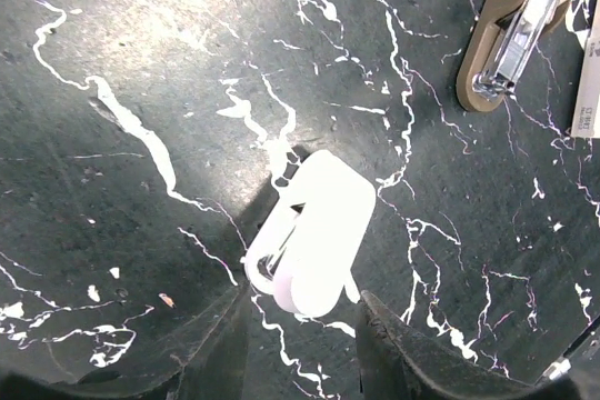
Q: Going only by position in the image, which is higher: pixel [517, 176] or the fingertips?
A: pixel [517, 176]
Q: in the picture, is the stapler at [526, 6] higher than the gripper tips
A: yes
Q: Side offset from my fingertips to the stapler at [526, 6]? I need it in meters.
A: 0.101m to the right
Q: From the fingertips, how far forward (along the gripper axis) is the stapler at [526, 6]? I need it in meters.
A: ~0.128m
